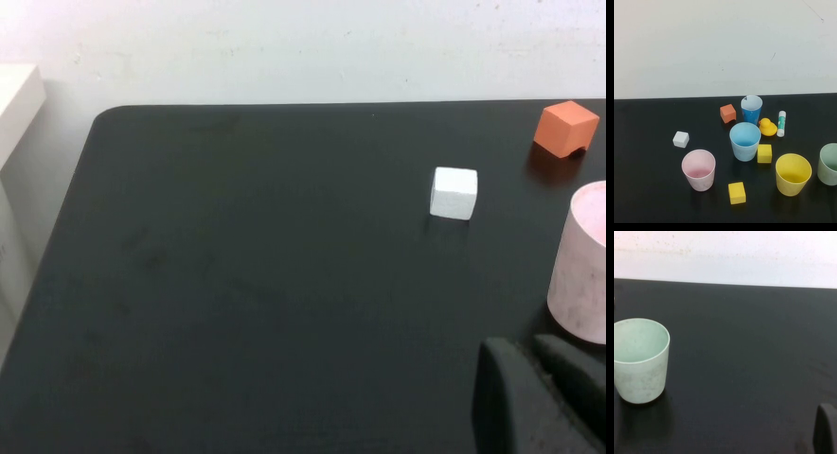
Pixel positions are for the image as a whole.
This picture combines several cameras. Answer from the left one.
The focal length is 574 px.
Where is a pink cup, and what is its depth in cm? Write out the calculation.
Location: (579, 264)
Opposite edges: (576, 191), (576, 335)
Apparent span = 335 − 191 = 144 px
True span ≈ 9.8 cm
Distance from the camera = focal length × true span ÷ apparent span = 574 × 9.8 ÷ 144 = 39.1 cm
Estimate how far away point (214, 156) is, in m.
0.561
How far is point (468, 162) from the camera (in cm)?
56.0
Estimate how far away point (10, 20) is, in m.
0.563
